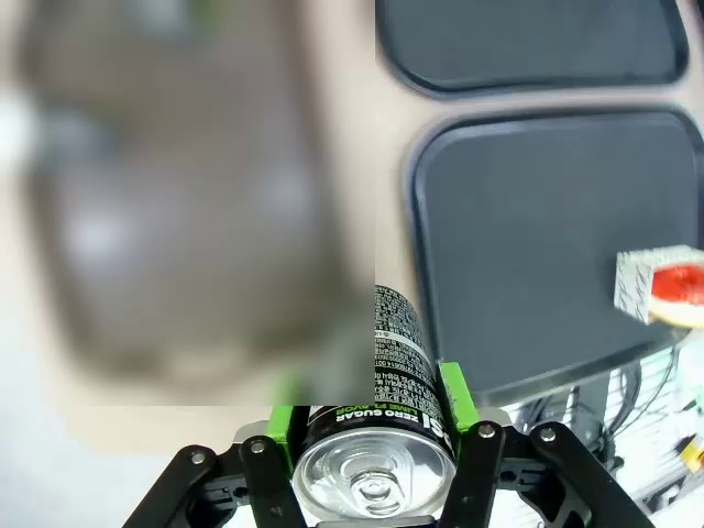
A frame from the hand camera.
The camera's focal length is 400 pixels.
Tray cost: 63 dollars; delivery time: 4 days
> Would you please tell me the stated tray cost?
The stated tray cost is 63 dollars.
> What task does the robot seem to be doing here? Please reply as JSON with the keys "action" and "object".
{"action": "holding and moving", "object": "drink can"}
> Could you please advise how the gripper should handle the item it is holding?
Please grip it gently but firmly around its sides, since squeezing too hard could dent the thin metal.
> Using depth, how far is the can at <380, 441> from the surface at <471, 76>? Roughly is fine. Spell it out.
Two hundred eighty-five millimetres.
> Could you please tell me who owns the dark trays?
I'm sorry, but I can't tell who owns them from the photo.
